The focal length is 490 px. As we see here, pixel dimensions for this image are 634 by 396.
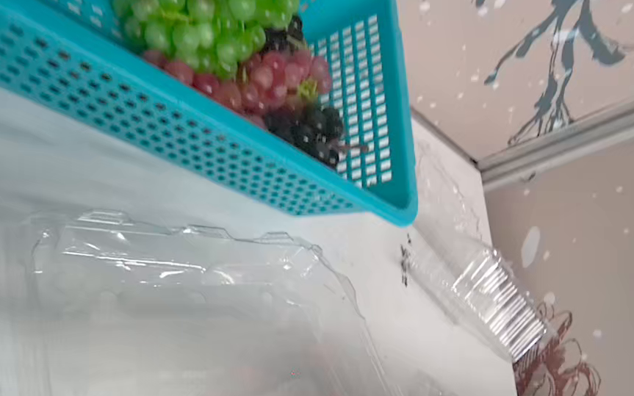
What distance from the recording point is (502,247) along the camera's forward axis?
0.878 meters

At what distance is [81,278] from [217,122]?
4.80 inches

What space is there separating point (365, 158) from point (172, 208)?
178 millimetres

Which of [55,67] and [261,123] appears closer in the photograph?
[55,67]

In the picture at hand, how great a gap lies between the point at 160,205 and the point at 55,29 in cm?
15.4

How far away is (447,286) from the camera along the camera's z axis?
2.122 feet

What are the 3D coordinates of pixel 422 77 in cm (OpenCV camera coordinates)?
(14.8, -15.5, 73.1)

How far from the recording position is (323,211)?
41.6cm

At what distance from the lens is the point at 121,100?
0.277 m

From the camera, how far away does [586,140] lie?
82.4 centimetres

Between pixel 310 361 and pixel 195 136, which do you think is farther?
pixel 310 361

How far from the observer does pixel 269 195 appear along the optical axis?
0.397 m

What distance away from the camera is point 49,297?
26.8cm

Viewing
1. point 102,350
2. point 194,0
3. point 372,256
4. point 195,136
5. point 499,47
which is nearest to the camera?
point 102,350

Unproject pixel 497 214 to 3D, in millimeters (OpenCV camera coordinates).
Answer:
(322, 33, 903)

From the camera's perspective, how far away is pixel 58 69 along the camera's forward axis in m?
0.254

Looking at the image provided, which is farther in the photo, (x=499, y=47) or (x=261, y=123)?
(x=499, y=47)

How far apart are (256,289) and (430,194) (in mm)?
375

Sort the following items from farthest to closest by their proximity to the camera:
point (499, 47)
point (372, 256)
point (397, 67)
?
point (499, 47) > point (372, 256) > point (397, 67)

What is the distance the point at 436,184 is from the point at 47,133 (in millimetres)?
533

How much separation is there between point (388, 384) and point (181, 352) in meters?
0.243

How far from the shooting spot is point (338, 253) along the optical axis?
490mm

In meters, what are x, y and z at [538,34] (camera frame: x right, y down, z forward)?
(0.283, -0.192, 0.676)
